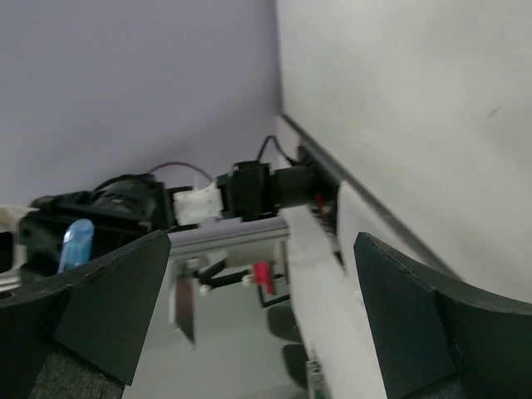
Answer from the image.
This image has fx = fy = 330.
### Tell me the distance from the camera to the blue marker.
17.9 centimetres.

### Looking at this frame, should the TCP go left to align with the blue marker? Answer yes or no.
Yes.

